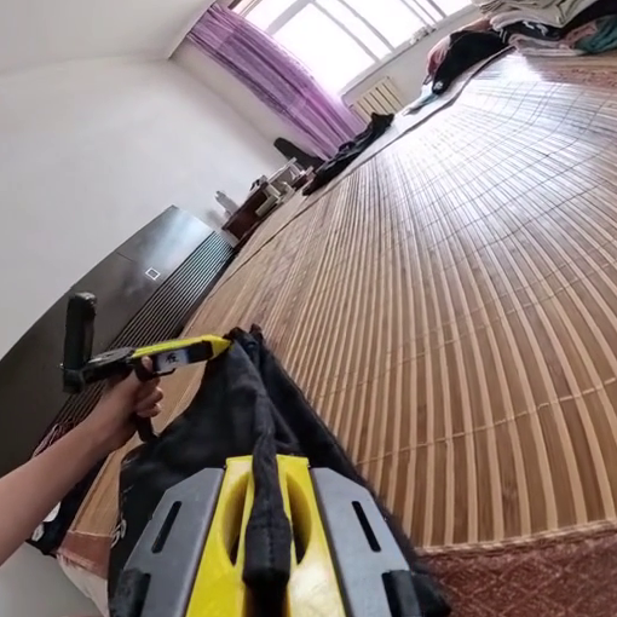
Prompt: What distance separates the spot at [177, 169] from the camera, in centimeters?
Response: 263.9 centimeters

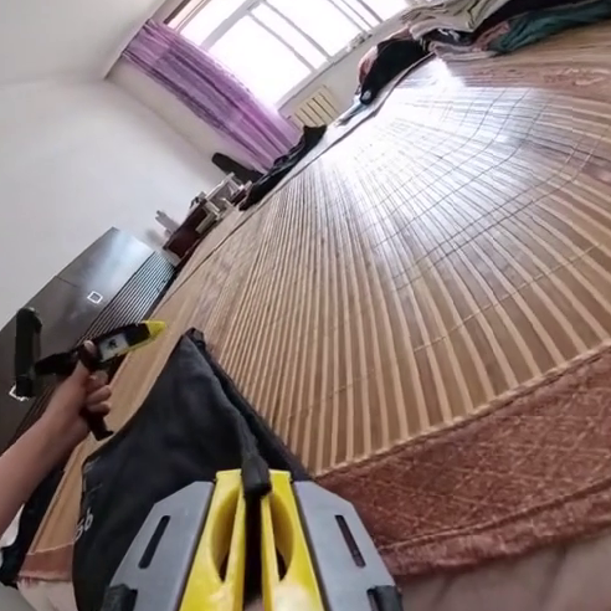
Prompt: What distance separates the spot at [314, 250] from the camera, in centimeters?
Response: 49.1 centimeters

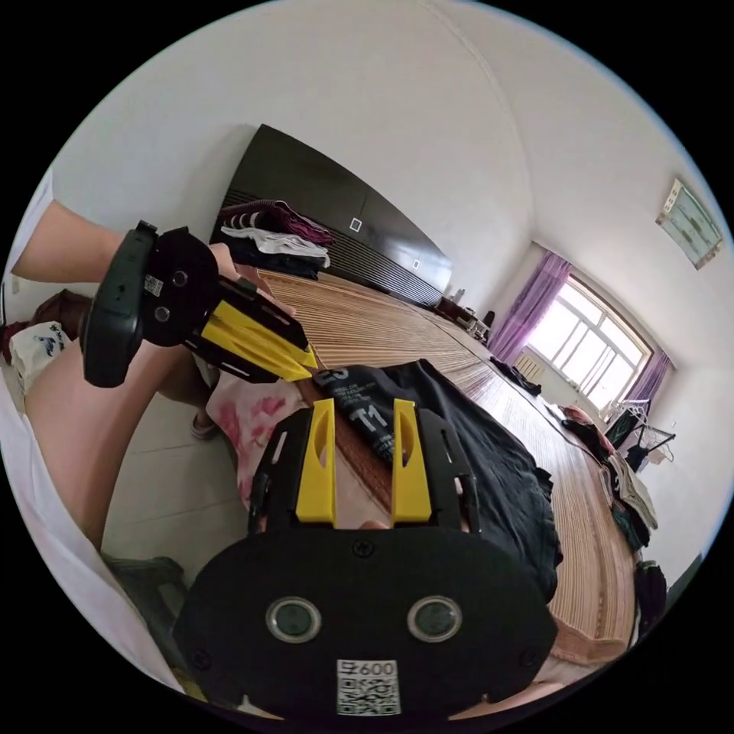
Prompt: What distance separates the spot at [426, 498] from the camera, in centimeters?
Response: 6.2 centimeters

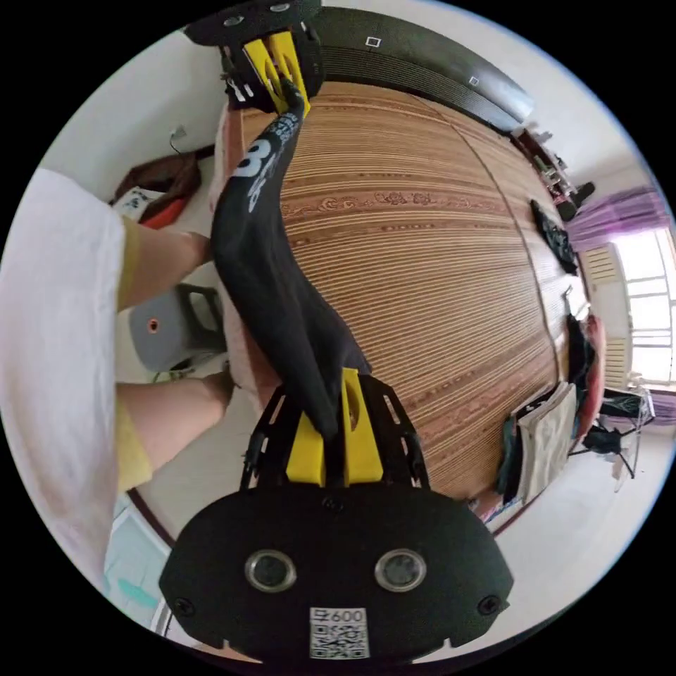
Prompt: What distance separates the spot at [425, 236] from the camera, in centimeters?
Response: 49.4 centimeters

